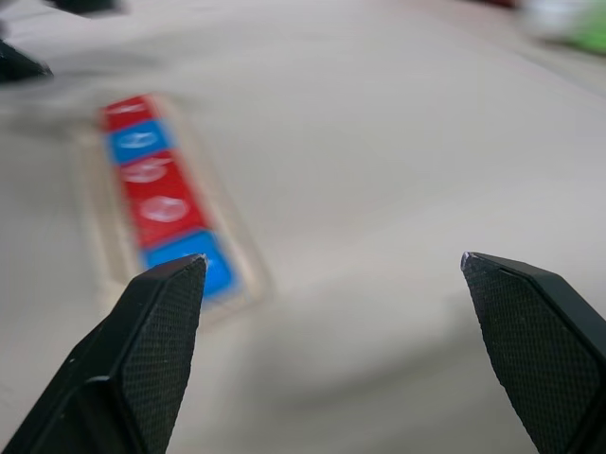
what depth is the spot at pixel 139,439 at Approximately 6.2 cm.
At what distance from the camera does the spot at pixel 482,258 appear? Roughly 9.3 cm.
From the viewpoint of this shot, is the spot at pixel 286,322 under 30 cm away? Yes
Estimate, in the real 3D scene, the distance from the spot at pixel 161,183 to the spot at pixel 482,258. Looks like 15.1 cm.
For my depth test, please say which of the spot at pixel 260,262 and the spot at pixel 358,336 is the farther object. I think the spot at pixel 260,262.
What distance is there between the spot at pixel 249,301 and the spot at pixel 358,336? The distance is about 4.4 cm.
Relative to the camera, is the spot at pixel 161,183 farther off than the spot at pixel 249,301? Yes
